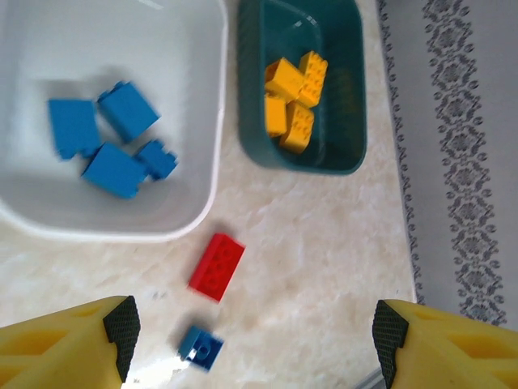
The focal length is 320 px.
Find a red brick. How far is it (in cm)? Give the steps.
Pixel: (217, 266)
Edge pixels: (203, 294), (231, 237)
Apparent size = sqrt((231 - 203)**2 + (294 - 237)**2) = 64 px
Actual size ~ 6.3 cm
Distance = focal length * actual size / apparent size = 320 * 6.3 / 64 = 31.5 cm
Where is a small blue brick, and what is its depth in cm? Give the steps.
Pixel: (201, 347)
Edge pixels: (182, 339), (217, 355)
Apparent size = sqrt((217 - 182)**2 + (355 - 339)**2) = 38 px
Actual size ~ 3.8 cm
Distance = focal length * actual size / apparent size = 320 * 3.8 / 38 = 32.0 cm
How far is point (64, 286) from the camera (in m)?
0.265
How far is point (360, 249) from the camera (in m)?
0.484
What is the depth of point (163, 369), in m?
0.307
